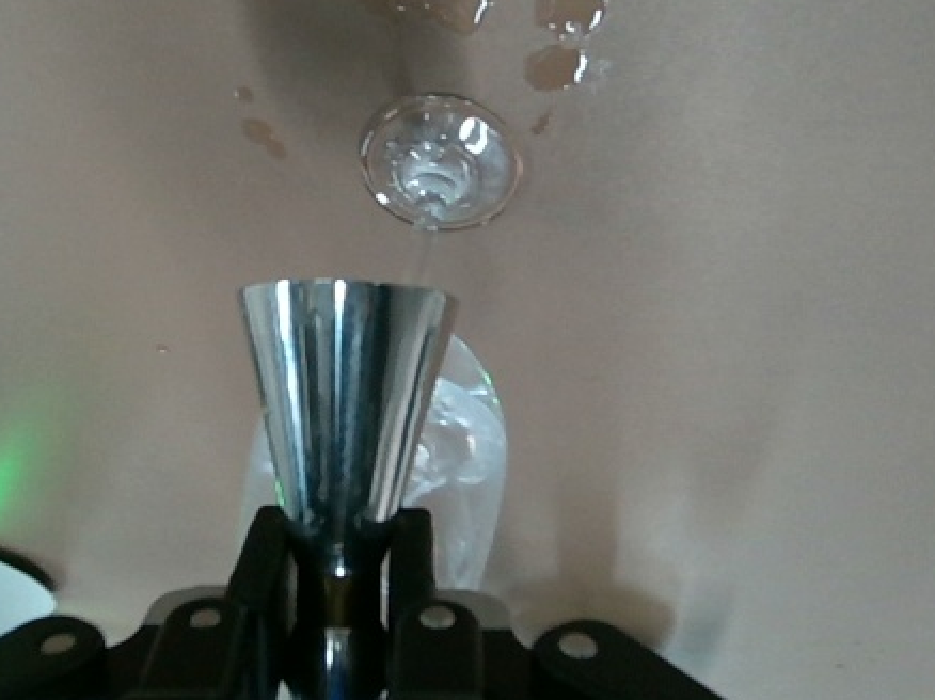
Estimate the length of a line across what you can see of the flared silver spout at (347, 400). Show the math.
Real span ≈ 5.1 cm
Opposite edges: (347, 280), (347, 573)
Span in pixels = 573 − 280 = 293 px
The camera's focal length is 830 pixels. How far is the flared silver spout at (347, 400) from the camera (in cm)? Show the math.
Depth = focal length × real span / span in pixels = 830 × 5.1 / 293 = 14.4 cm
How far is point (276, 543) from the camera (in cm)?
14.6
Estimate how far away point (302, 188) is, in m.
0.372
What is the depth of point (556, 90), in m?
0.314
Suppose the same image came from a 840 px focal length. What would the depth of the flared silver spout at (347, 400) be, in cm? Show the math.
Depth = focal length × real span / span in pixels = 840 × 5.1 / 293 = 14.6 cm
